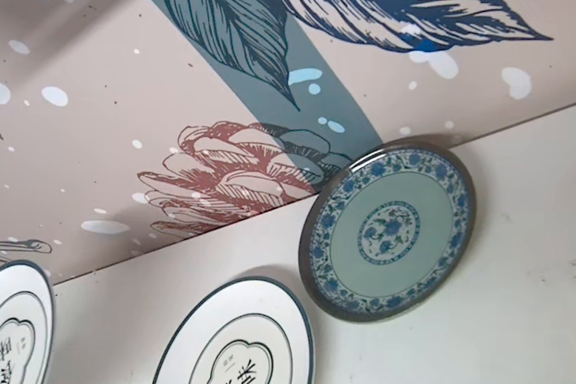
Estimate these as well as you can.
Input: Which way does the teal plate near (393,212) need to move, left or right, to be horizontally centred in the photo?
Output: left
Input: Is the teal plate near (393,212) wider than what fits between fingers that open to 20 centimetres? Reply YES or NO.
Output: NO
